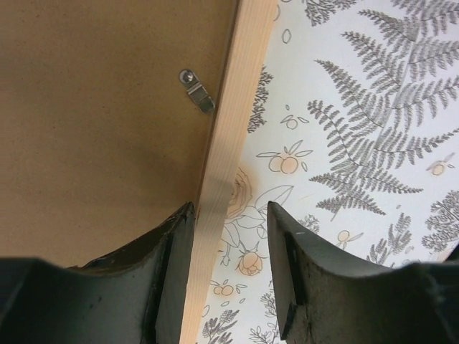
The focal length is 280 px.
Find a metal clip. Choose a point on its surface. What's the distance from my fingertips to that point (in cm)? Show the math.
Where the fingertips would meet: at (229, 210), depth: about 14.9 cm
Metal clip: at (196, 91), depth: about 13.4 cm
Ahead = object depth - fingertip depth = 13.4 - 14.9 = -1.5 cm
Right of the fingertips: about -1.6 cm
Down from the fingertips: about -5.9 cm
Distance = sqrt(ahead^2 + right^2 + down^2) = sqrt((-1.5)^2 + (-1.6)^2 + (-5.9)^2) = 6.3 cm
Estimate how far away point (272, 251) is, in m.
0.125
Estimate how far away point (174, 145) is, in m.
0.143
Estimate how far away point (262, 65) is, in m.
0.132
